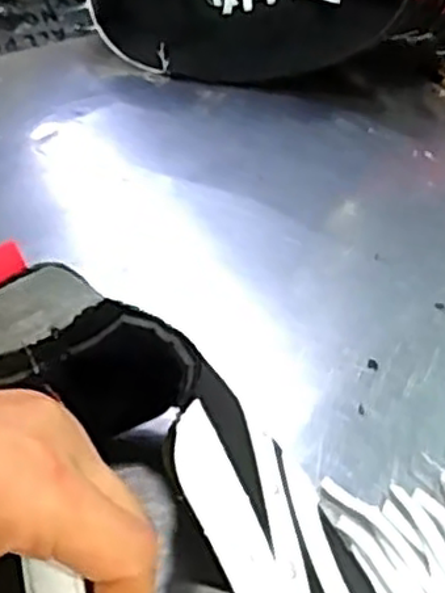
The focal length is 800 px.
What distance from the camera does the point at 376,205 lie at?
0.49 m

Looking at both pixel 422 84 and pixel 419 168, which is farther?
pixel 422 84

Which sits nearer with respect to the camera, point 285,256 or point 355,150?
point 285,256

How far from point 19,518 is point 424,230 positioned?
0.32 m

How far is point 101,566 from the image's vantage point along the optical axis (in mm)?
239

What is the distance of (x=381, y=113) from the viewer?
573 millimetres

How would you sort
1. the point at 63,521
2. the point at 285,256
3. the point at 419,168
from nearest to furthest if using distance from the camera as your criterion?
the point at 63,521 < the point at 285,256 < the point at 419,168

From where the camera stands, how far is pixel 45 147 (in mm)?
514

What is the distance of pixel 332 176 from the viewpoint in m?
0.51

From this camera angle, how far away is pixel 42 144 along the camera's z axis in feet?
1.69

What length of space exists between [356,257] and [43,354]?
0.20m

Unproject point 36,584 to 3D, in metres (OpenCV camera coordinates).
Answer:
(-0.055, 0.083, 0.258)

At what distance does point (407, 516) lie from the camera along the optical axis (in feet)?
1.17

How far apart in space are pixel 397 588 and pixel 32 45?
45.1cm

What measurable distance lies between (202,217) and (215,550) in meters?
0.25

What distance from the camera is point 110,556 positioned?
238 millimetres

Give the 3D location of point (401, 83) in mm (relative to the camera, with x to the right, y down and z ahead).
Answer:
(139, -165, 600)

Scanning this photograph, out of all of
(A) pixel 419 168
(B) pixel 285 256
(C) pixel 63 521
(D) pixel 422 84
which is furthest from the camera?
(D) pixel 422 84

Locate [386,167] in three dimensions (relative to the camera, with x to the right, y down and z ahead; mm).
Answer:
(109, -86, 523)

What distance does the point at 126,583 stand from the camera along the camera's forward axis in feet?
0.80

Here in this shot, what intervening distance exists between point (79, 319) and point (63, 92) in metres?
0.29

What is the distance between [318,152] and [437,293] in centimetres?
13.2
